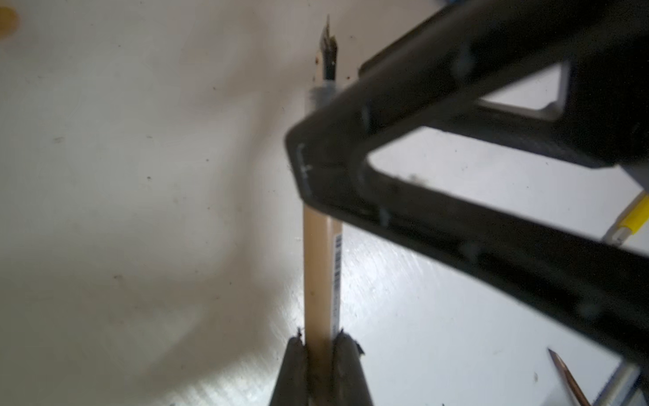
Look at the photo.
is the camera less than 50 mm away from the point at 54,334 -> No
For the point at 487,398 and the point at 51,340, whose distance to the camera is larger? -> point at 487,398
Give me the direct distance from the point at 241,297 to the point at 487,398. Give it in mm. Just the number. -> 144
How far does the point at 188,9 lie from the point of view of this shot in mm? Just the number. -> 108
